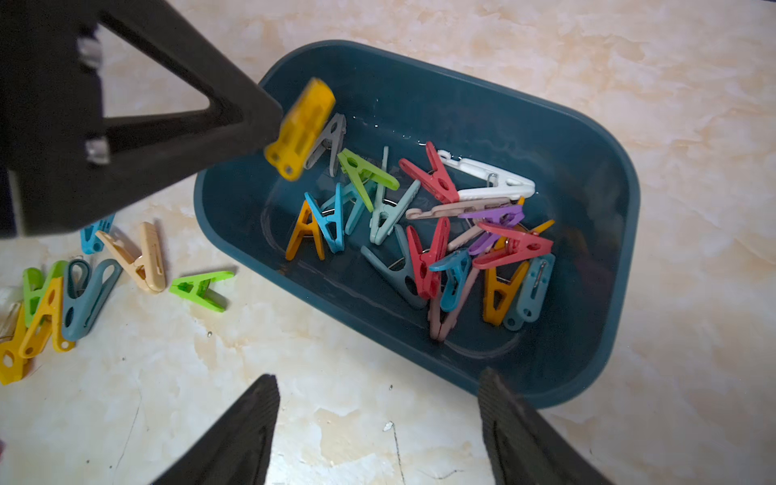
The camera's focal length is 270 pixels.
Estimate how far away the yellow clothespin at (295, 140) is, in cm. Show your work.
True span ≈ 5.5 cm
Edge pixels: (277, 169), (329, 88)
Apparent span = √((329 - 277)² + (169 - 88)²) = 96 px
Distance = focal length × true span / apparent span = 270 × 5.5 / 96 = 15.5 cm
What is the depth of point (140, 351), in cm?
20.5
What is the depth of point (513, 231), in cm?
18.0
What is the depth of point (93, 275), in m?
0.210
